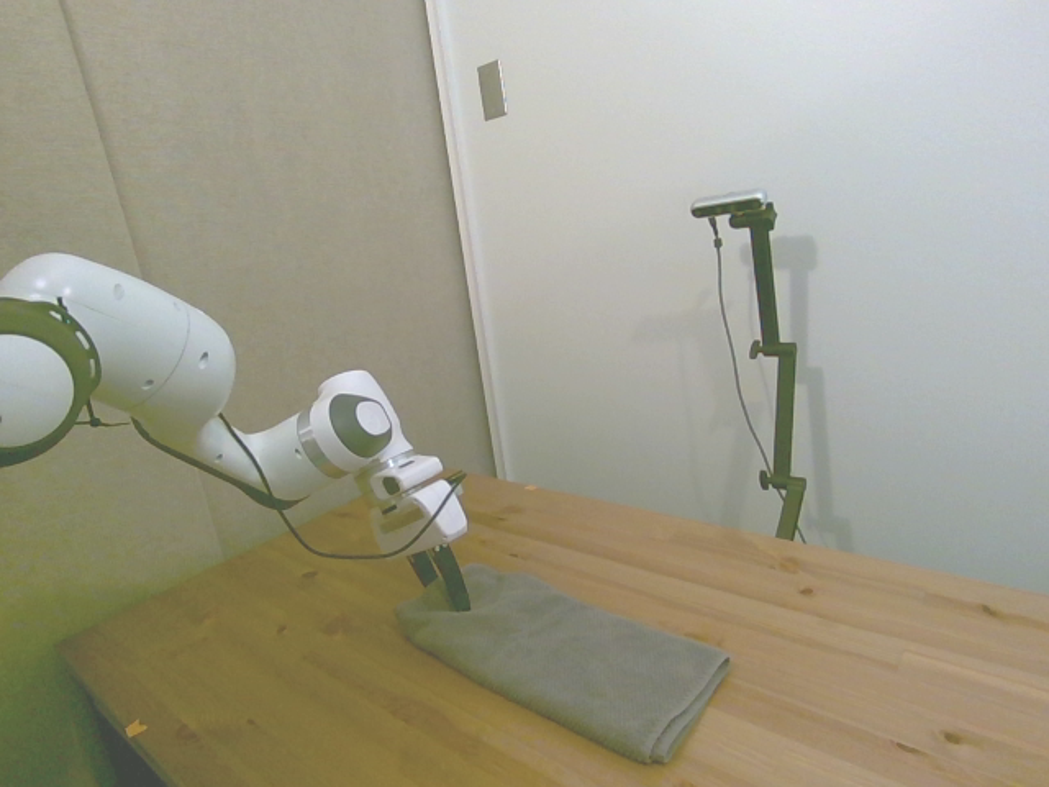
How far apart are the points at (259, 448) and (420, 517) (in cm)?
20.9
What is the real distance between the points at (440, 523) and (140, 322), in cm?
39.6
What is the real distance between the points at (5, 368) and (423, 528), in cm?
50.1
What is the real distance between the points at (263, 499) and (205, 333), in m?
0.270
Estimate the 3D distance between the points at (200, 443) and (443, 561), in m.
0.322
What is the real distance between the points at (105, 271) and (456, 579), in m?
0.522
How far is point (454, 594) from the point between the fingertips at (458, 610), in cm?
4.7
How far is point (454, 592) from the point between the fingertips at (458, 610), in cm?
4.9
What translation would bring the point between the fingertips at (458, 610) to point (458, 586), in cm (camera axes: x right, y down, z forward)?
0.3, -4.2, -3.2
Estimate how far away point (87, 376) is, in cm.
44.3
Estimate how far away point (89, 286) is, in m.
0.489
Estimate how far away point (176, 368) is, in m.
0.544
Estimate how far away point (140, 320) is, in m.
0.515
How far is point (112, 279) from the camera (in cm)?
50.8
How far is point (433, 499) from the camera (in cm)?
78.8
